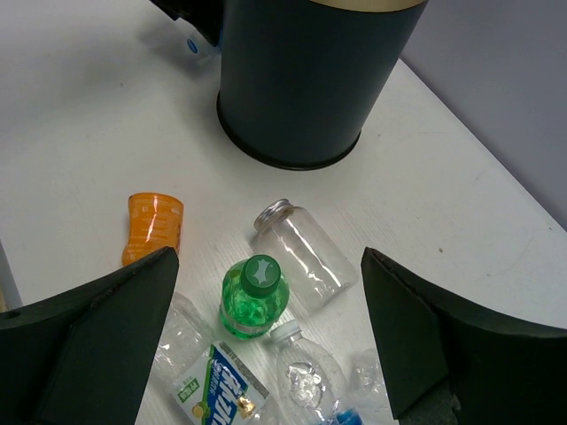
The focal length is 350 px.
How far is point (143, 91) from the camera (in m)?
0.523
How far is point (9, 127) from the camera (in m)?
0.457
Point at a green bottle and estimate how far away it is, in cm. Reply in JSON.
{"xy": [254, 283], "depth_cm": 25.8}
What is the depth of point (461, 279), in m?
0.471
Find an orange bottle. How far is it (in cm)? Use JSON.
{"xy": [156, 212], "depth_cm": 37.8}
